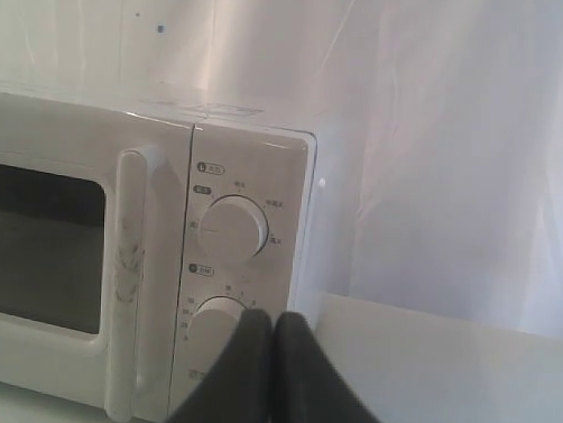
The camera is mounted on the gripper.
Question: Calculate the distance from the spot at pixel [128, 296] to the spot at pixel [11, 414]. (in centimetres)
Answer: 17.5 centimeters

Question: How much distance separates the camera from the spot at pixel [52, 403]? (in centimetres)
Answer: 47.4 centimeters

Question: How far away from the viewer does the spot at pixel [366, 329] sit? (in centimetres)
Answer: 68.6 centimeters

